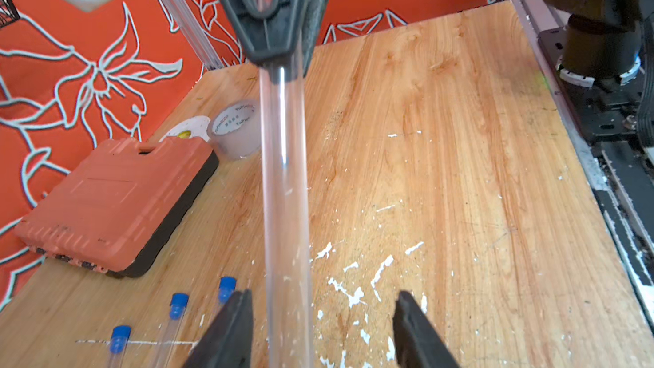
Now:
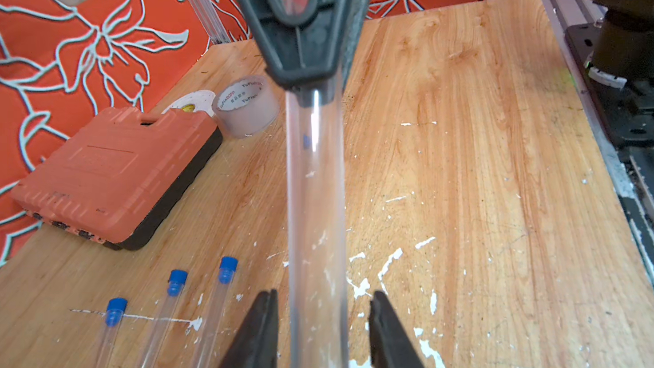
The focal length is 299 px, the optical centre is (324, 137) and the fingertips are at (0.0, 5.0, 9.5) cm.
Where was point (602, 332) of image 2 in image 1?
[582, 320]
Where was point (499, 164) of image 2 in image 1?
[481, 168]
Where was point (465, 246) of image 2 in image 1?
[451, 248]
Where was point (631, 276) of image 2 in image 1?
[606, 265]
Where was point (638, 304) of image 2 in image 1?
[614, 291]
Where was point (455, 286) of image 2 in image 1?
[444, 288]
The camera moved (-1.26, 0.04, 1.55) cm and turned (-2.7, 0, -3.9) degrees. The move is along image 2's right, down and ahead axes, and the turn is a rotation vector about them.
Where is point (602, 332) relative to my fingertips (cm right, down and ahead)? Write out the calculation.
Same point in image 1: (582, 320)
Lens distortion: small
With the camera's turn undone = (582, 320) rotated by (2.7, 0, 3.9) degrees = (563, 318)
Shift in x = 563 - 602 = -39 px
Pixels from centre = 563 - 324 = 239 px
Depth = (focal length * move right - pixels from centre * move ahead) / shift = (299 * (-1.26) - 239 * 1.55) / (-39) = (-376.74 - 370.45) / (-39) = -747.19 / (-39) = 19.2 cm
Right of the camera ≈ 17.9 cm
Down from the camera ≈ 11.8 cm
From the fingertips = (right, down, depth) - fingertips = (17.9, 11.8, 19.2) - (0.0, 5.0, 9.5) = (17.9, 6.8, 9.7) cm
Between the fingers? no
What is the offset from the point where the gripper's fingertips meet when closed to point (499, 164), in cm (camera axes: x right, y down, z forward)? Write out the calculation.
Same point in image 1: (481, 168)
Lens distortion: small
With the camera's turn undone = (481, 168) rotated by (2.7, 0, 3.9) degrees = (478, 164)
Shift in x = 478 - 499 = -21 px
Pixels from centre = 478 - 324 = 154 px
Depth = (focal length * move right - pixels from centre * move ahead) / shift = (299 * (-1.26) - 154 * 1.55) / (-21) = (-376.74 - 238.7) / (-21) = -615.44 / (-21) = 29.3 cm
Right of the camera ≈ 17.1 cm
Down from the camera ≈ 2.5 cm
From the fingertips = (right, down, depth) - fingertips = (17.1, 2.5, 29.3) - (0.0, 5.0, 9.5) = (17.1, -2.5, 19.8) cm
Between the fingers? no
